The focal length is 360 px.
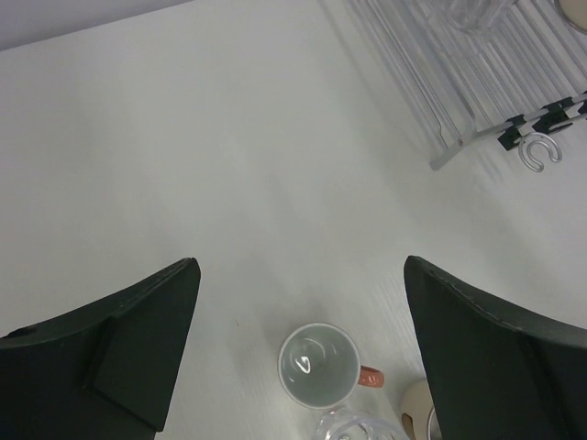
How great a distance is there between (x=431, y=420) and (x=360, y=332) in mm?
106

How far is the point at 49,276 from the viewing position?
0.377 metres

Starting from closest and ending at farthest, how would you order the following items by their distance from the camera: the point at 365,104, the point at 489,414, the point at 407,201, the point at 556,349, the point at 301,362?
the point at 556,349, the point at 489,414, the point at 301,362, the point at 407,201, the point at 365,104

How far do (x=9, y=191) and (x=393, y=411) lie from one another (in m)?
0.483

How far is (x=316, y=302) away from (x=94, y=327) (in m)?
0.328

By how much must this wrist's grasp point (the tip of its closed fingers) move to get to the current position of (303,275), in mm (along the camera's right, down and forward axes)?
(4, 42, 250)

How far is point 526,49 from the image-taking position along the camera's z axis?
51.6 centimetres

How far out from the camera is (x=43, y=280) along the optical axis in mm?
376

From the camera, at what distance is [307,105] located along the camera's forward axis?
460mm

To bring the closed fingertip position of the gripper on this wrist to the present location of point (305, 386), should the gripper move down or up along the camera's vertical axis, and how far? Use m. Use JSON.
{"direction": "down", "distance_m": 0.138}

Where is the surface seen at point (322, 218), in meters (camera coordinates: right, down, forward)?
(0.028, -0.002, 0.419)

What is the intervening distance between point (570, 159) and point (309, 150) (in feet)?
1.150

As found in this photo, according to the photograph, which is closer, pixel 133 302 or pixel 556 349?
pixel 556 349

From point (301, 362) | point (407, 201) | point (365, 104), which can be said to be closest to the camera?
point (301, 362)

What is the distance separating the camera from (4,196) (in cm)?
39.7

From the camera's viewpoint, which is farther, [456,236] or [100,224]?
[456,236]

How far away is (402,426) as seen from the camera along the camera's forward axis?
36.4 cm

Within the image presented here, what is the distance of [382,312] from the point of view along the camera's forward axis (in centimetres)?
39.5

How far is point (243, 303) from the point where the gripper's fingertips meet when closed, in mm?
254

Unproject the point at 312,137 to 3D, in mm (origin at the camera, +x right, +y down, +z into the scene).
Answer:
(18, -104, 448)

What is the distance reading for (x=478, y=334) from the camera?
8.7 centimetres

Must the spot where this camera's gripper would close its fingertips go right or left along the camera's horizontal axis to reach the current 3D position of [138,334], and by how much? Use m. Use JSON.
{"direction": "left", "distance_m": 0.044}

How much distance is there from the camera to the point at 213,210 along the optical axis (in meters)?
0.412

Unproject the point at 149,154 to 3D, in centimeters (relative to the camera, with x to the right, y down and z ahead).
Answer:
(-17.6, -7.9, 42.4)

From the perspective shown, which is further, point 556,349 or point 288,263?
point 288,263

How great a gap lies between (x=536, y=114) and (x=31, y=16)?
610 millimetres

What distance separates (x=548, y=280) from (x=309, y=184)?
1.008ft
